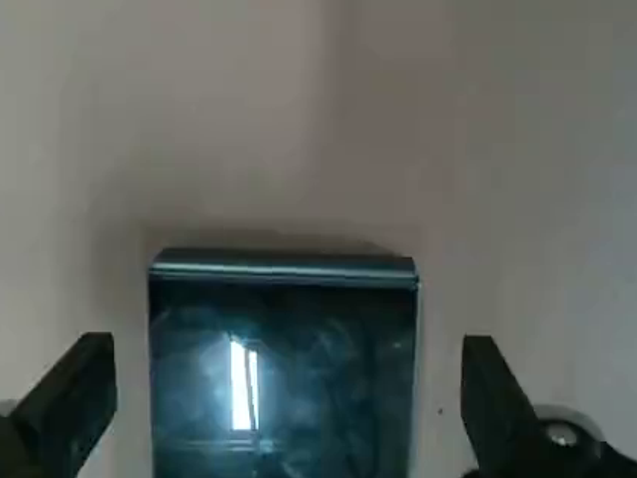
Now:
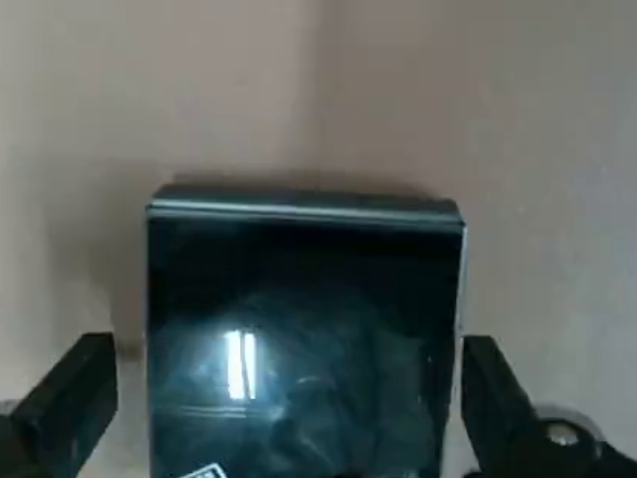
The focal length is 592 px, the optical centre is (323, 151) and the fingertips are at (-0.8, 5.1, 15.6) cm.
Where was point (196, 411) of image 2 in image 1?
[194, 445]
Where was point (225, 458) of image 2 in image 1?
out of view
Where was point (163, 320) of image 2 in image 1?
[164, 365]
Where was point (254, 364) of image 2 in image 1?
[243, 404]
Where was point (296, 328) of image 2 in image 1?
[278, 372]
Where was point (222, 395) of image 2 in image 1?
[217, 430]
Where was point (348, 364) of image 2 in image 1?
[324, 404]
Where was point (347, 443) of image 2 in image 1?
[325, 474]
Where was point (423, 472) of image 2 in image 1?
out of view
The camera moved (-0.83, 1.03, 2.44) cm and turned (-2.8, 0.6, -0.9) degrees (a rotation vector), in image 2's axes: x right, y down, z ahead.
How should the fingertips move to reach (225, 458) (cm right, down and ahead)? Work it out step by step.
Same point in image 1: out of view, so can't triangulate
Depth by eye ≈ 14.2 cm
Right of the camera = (x − centre x) × depth / focal length = (225 − 323) × 14.2 / 592 = -2.4 cm
Down from the camera = (y − centre y) × depth / focal length = (458 − 151) × 14.2 / 592 = 7.4 cm
From the fingertips = (right, down, depth) − fingertips = (-2.4, 7.4, 14.2) − (-0.8, 5.1, 15.6) = (-1.6, 2.3, -1.4) cm
Would closing now pinch that exact spot? no
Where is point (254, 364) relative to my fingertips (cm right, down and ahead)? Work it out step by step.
Same point in image 1: (243, 404)
Lens distortion: small
Without the rotation = (243, 404) rotated by (2.8, -0.6, 0.9) degrees = (235, 370)
Parallax in x = 235 − 254 = -19 px
Pixels from centre = 235 − 323 = -88 px
Depth = (focal length × move right − pixels from centre × move ahead) / parallax = (592 × (-0.83) − (-88) × 2.44) / (-19) = (-491.36 − (-214.72)) / (-19) = -276.64 / (-19) = 14.6 cm
Right of the camera = (x − centre x) × depth / focal length = (254 − 323) × 14.6 / 592 = -1.7 cm
Down from the camera = (y − centre y) × depth / focal length = (364 − 151) × 14.6 / 592 = 5.3 cm
From the fingertips = (right, down, depth) − fingertips = (-1.7, 5.3, 14.6) − (-0.8, 5.1, 15.6) = (-0.9, 0.2, -1.0) cm
Would closing now pinch that exact spot? yes
